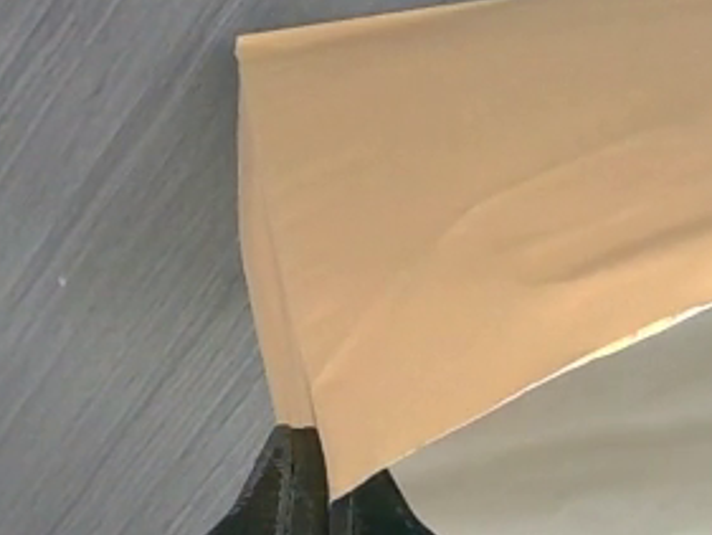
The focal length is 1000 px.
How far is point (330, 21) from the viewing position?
375mm

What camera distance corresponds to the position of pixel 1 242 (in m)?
0.39

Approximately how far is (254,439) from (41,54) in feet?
0.57

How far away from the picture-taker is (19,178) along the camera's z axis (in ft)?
1.26

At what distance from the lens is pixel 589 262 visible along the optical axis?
0.13 metres

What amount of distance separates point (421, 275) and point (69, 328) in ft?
0.93

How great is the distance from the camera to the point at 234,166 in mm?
387

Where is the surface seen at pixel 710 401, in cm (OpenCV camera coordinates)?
(11.1, 4.2, 31.1)

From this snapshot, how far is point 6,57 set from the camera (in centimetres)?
37.4

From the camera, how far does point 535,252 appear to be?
5.58 inches

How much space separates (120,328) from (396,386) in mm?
296

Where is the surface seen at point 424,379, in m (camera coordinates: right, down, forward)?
(0.008, 0.014, 0.122)

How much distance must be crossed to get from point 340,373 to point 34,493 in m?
0.33

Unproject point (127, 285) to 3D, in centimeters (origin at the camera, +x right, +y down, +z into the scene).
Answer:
(-9.1, 0.7, 39.7)

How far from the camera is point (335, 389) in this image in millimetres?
127

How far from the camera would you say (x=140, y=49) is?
0.38 meters

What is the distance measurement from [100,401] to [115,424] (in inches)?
0.46
